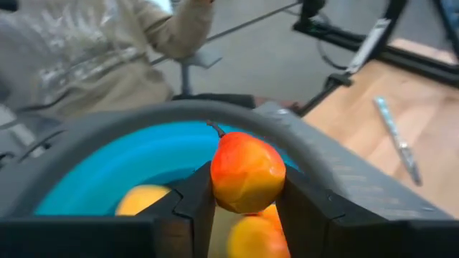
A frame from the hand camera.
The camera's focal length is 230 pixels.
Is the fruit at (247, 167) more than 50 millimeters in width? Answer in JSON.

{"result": false}

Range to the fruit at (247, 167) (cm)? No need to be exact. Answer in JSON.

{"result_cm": 8}

